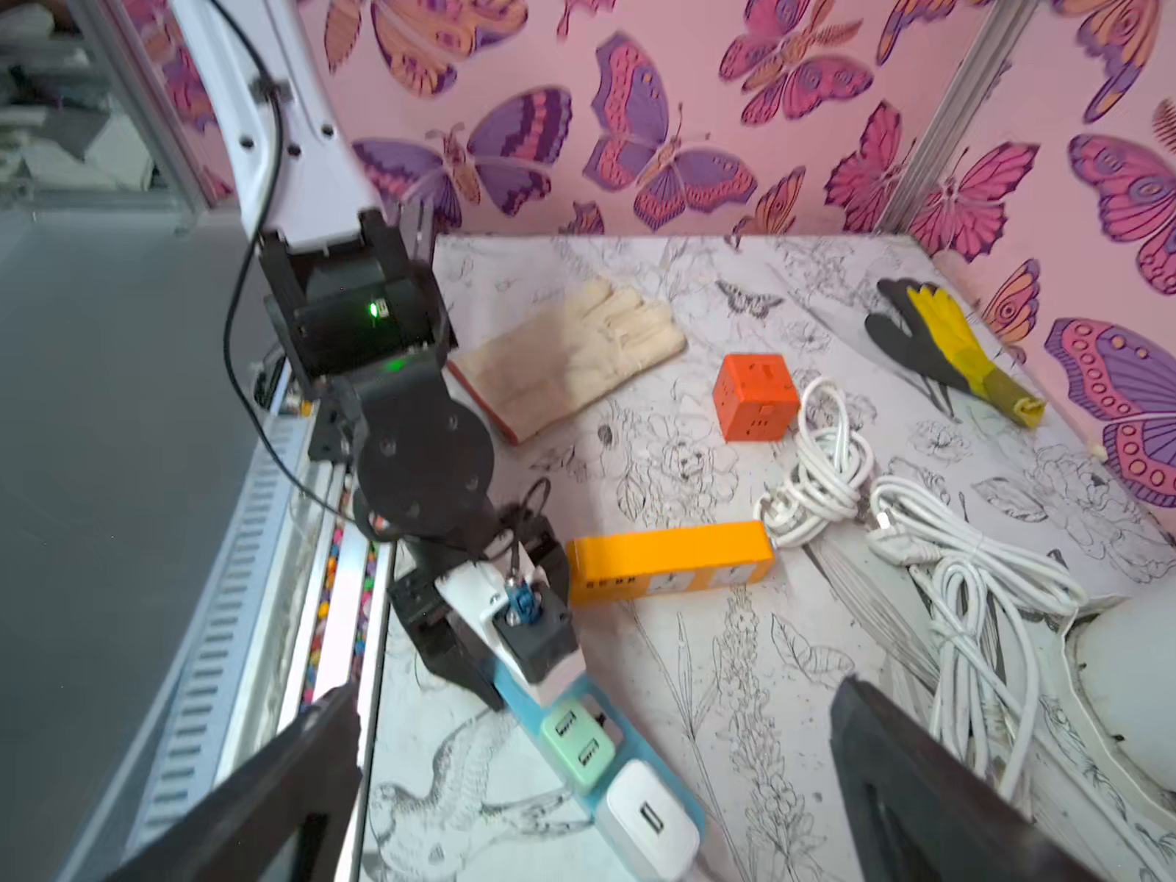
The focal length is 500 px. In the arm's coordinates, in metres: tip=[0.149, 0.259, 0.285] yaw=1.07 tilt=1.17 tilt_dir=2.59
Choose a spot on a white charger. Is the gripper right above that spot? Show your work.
White charger: at (642, 819)
Spot straight below the gripper: (552, 830)
Error right in the image ≈ 0.042 m
Error up in the image ≈ 0.000 m
Image right, in the arm's axes = (cos(yaw), sin(yaw)) = (cos(1.07), sin(1.07)) = (0.480, 0.877)
Image up, in the arm's axes = (-sin(yaw), cos(yaw)) = (-0.877, 0.480)
Move = error right * image right + error up * image up = 0.042 * (0.480, 0.877) + 0.000 * (-0.877, 0.480) = (0.020, 0.037) m
New position = tip + move = (0.149, 0.259) + (0.020, 0.037) = (0.169, 0.296) m
Length of the move = sqrt(0.020^2 + 0.037^2) = 0.042 m
Lined up (within 0.02 m)? 0.042 >= 0.02, so no
